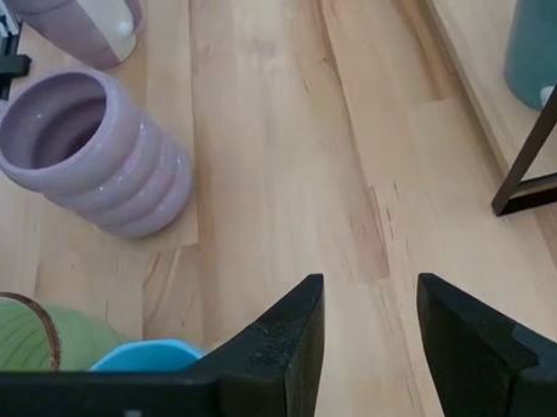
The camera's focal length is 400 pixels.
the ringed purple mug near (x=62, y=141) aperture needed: 8 cm
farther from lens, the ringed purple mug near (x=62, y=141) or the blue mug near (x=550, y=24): the ringed purple mug
